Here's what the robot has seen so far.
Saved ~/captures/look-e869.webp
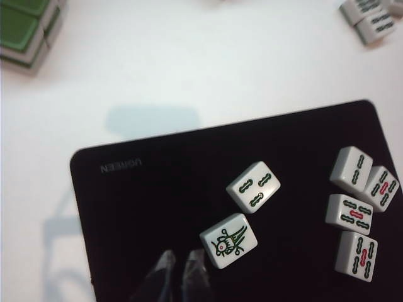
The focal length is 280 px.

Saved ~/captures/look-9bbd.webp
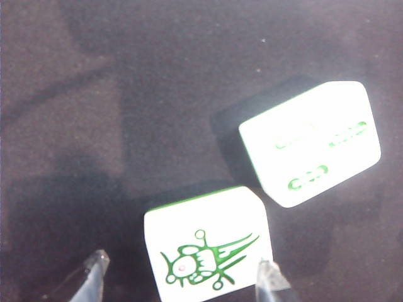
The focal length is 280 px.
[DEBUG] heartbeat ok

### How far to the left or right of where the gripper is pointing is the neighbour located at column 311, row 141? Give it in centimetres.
Right 4.6 cm

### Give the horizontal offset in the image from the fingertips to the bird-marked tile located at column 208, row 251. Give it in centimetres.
Right 1.0 cm

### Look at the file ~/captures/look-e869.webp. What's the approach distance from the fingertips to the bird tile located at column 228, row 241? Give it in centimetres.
12.0 cm

